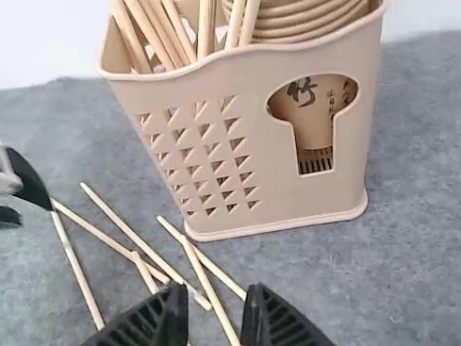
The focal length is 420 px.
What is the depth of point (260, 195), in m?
0.295
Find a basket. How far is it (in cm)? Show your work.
Location: (222, 159)
Edge pixels: (137, 132), (371, 114)
Size in pixels = √((371 - 137)² + (132 - 114)²) = 235 px
Physical size ≈ 13.4 cm
Distance = focal length · physical size / size in pixels = 420 · 13.4 / 235 = 23.9 cm
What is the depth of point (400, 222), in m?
0.304
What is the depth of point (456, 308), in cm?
26.1
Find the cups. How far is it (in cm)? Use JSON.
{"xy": [318, 16], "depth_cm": 19.3}
